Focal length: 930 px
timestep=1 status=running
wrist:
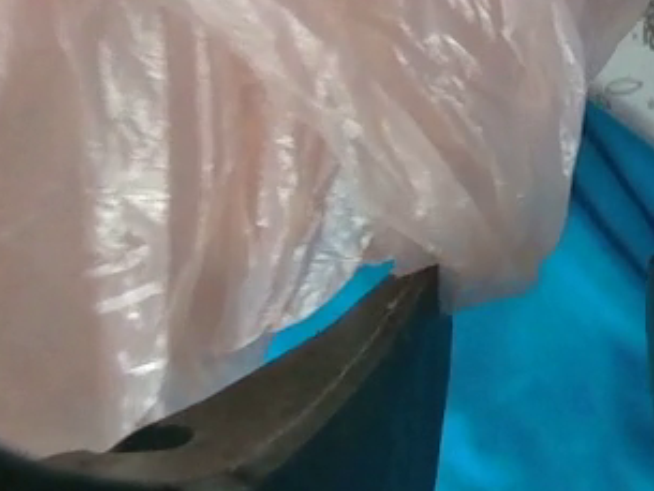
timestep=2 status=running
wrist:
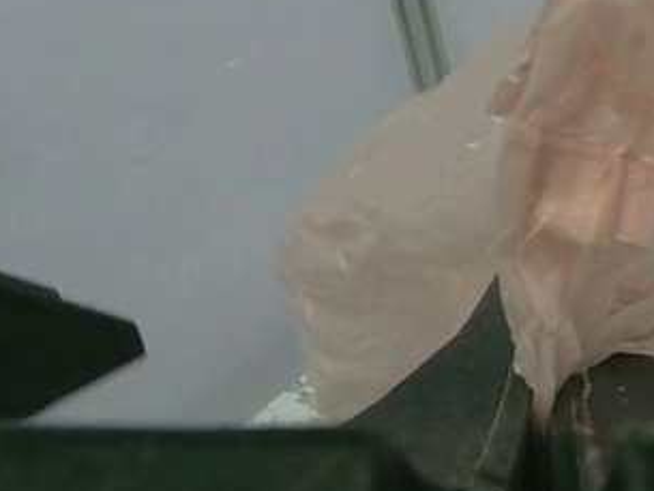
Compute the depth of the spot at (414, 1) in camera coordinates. 87.0 cm
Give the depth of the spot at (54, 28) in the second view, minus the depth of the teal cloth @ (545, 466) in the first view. 49.8 cm
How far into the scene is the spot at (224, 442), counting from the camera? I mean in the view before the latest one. 7.9 cm
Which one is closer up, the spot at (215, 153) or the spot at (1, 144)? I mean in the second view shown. the spot at (1, 144)
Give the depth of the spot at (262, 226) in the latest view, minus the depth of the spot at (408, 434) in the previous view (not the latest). 75.1 cm
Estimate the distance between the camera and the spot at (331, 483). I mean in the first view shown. 8.0 cm
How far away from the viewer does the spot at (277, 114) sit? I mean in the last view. 83.4 cm
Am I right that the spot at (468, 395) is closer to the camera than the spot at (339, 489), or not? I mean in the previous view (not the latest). no
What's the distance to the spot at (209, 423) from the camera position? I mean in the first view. 8.6 cm
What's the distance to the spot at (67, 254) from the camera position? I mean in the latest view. 75.6 cm
